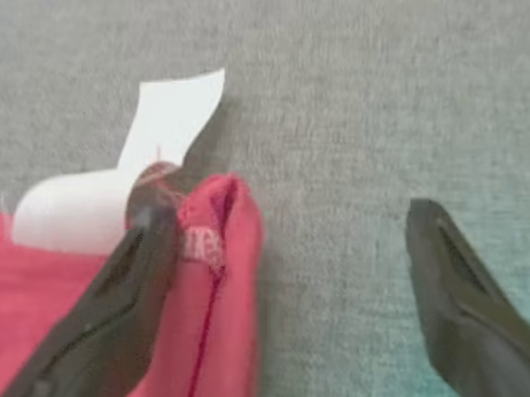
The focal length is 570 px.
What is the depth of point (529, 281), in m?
0.108
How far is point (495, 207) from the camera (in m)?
0.117
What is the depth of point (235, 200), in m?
0.122
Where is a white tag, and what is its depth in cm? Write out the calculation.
Pixel: (177, 98)
Edges: (40, 247), (224, 74)
Size in pixels = sqrt((224 - 40)**2 + (247 - 74)**2) = 253 px
Real size ~ 6.1 cm
Distance = focal length * real size / size in pixels = 570 * 6.1 / 253 = 13.7 cm
